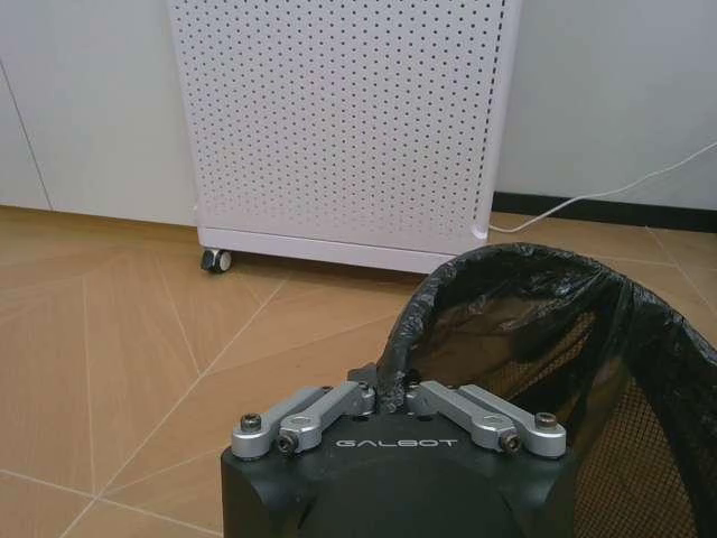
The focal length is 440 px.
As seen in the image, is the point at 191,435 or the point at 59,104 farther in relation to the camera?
the point at 59,104

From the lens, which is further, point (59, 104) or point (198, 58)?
point (59, 104)

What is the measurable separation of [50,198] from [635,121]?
1389 millimetres

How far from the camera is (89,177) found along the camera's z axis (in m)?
0.935

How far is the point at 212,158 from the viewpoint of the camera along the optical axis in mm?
792

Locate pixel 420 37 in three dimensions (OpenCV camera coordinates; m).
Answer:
(0.086, -0.340, 0.622)

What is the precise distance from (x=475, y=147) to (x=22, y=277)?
0.898m

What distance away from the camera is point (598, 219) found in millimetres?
1189

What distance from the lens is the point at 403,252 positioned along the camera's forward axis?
0.785 m

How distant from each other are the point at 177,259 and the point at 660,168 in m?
1.185

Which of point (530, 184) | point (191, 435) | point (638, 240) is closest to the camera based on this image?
point (191, 435)

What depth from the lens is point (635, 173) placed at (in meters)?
1.120

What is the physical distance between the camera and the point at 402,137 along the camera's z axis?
0.693m

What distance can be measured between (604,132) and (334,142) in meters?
0.765

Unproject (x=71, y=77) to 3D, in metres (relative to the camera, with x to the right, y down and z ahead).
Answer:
(-0.554, -0.382, 0.838)

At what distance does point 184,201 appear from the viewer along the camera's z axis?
0.899 meters

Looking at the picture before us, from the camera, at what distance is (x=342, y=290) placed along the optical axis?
2.808 feet

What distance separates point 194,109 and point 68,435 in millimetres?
536

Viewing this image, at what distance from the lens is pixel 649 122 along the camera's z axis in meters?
1.060

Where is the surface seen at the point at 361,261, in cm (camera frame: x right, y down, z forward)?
(0.2, -2.8, 81.5)

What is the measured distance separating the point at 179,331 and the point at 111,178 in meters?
0.414

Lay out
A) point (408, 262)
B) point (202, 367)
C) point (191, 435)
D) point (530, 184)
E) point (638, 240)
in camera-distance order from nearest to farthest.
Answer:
point (191, 435)
point (202, 367)
point (408, 262)
point (638, 240)
point (530, 184)
